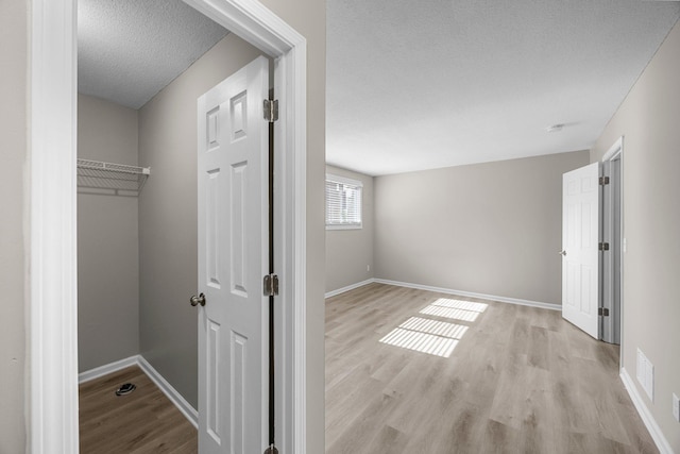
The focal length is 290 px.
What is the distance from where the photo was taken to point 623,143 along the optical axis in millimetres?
2480

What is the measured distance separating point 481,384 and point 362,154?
335cm

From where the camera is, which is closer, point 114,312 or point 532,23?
point 532,23

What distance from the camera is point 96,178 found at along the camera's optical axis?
242 cm

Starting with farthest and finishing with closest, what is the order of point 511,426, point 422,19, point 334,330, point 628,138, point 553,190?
1. point 553,190
2. point 334,330
3. point 628,138
4. point 511,426
5. point 422,19

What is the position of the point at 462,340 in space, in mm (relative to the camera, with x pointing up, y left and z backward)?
(-1298, -1401, -3254)

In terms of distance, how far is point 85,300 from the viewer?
7.88ft

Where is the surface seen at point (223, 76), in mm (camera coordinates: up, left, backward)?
(871, 672, -1646)

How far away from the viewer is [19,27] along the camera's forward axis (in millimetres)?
550

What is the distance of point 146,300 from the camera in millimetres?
2496

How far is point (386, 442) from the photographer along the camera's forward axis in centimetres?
175

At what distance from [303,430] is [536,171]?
5081mm

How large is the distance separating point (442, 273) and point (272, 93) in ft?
16.7

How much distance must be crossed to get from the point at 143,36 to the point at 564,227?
493 centimetres

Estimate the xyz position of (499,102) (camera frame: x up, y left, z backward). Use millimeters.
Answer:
(1128, -1452, -2588)

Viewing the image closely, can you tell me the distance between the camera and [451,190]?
541cm

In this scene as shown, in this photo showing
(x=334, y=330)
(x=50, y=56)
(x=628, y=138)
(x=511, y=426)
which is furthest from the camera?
(x=334, y=330)

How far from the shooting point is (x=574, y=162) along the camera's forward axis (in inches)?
170

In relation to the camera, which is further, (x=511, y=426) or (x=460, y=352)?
(x=460, y=352)

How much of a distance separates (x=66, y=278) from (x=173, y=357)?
1.84 m

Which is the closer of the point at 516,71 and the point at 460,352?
the point at 516,71

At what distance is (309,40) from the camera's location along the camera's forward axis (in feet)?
3.79

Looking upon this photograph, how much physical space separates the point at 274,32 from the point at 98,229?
2.43 metres
